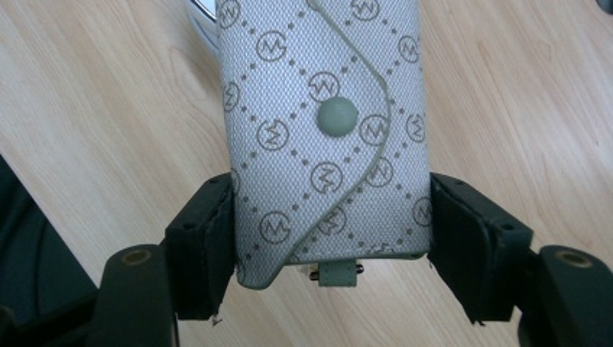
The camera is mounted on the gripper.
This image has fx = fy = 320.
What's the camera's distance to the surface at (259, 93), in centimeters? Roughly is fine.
8 cm

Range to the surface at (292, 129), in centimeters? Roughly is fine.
8 cm

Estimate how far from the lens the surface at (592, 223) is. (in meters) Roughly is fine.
0.29 m

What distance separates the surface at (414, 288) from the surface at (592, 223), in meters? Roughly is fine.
0.19 m

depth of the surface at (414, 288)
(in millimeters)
255 mm

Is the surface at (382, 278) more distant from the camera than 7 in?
yes

